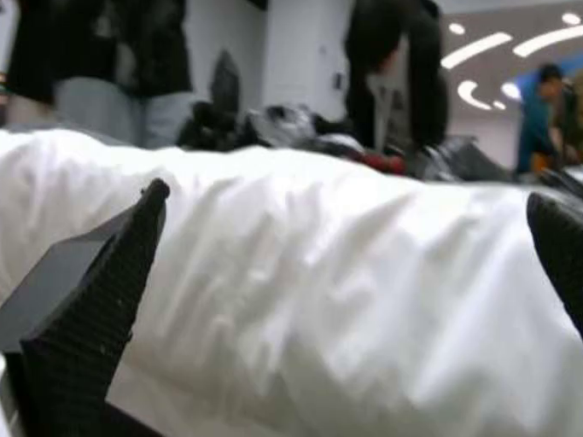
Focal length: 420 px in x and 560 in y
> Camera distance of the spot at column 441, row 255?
About 264 millimeters.
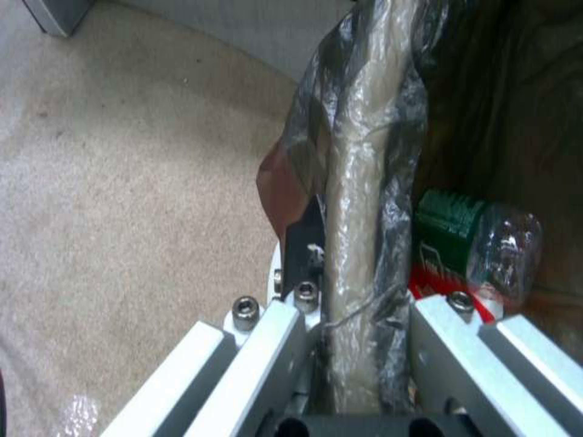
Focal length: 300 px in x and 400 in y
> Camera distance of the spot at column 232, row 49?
About 581 millimeters.
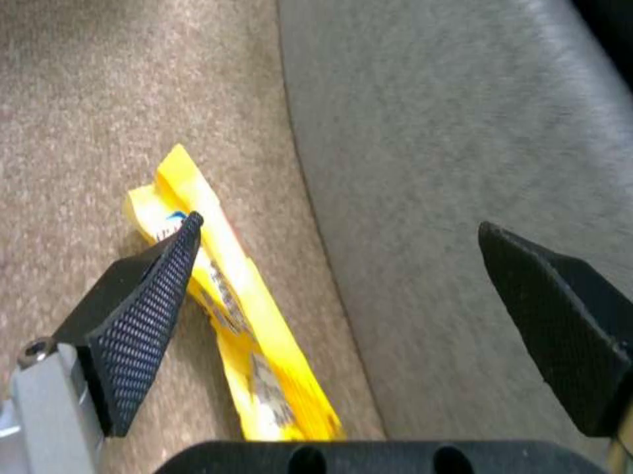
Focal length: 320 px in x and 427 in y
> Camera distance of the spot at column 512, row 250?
About 105 millimeters.
